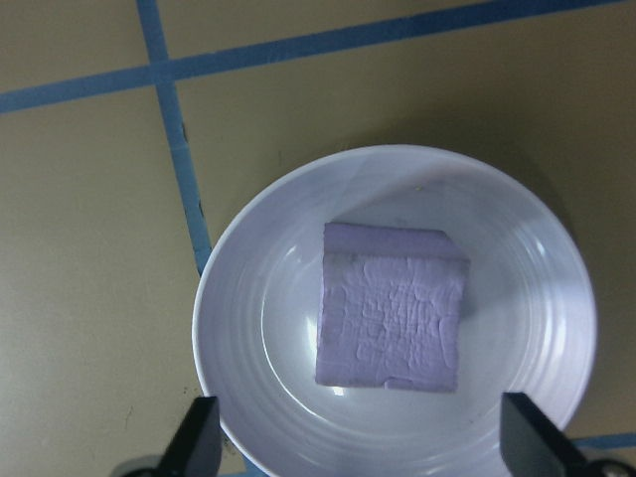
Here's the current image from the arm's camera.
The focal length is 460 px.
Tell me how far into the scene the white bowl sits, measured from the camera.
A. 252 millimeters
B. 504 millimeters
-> A. 252 millimeters
